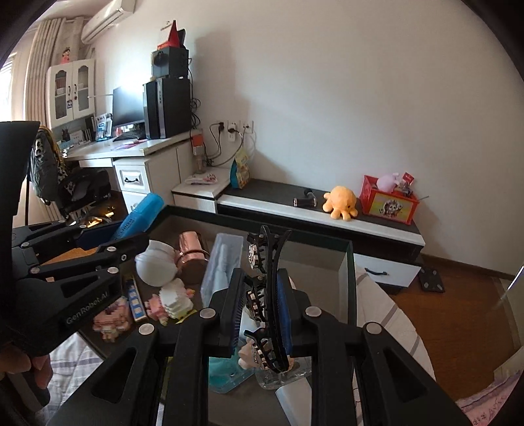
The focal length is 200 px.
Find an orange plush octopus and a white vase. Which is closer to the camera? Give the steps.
Orange plush octopus: at (340, 202), depth ~ 93.4 cm
White vase: at (157, 262), depth ~ 19.4 cm
Compare the depths: 19.4 < 93.4
Closer to the camera: white vase
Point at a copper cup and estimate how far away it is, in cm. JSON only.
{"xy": [190, 256], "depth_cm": 22.1}
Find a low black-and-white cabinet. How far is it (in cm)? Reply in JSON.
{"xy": [327, 217], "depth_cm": 95.2}
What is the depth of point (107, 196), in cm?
136.8
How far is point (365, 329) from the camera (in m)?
0.062
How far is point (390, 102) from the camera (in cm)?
80.2
